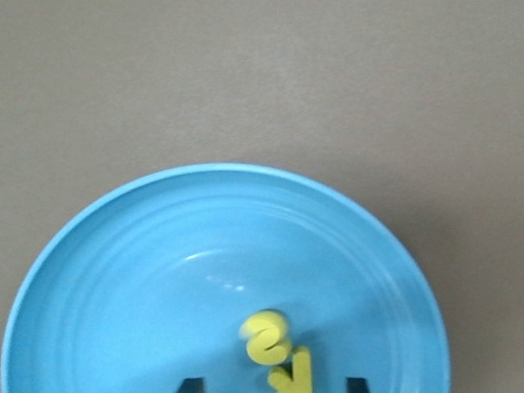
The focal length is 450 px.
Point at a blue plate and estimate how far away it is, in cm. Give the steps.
Position in the image: (134, 301)
Endpoints: (6, 334), (444, 334)
Apparent size = 444 - 6 = 438 px
True size ≈ 18.9 cm
Distance = focal length × true size / apparent size = 450 × 18.9 / 438 = 19.4 cm
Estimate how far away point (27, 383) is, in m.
0.201
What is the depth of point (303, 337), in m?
0.217
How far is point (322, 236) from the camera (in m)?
0.207
